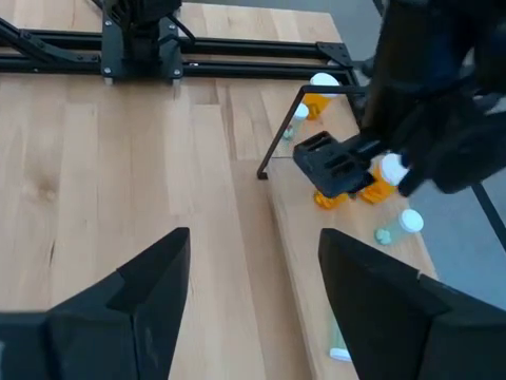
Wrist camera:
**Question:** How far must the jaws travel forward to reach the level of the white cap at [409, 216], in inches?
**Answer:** 10.3 inches

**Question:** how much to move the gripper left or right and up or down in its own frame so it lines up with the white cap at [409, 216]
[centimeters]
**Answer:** 20.9 centimeters to the right; 11.9 centimeters down

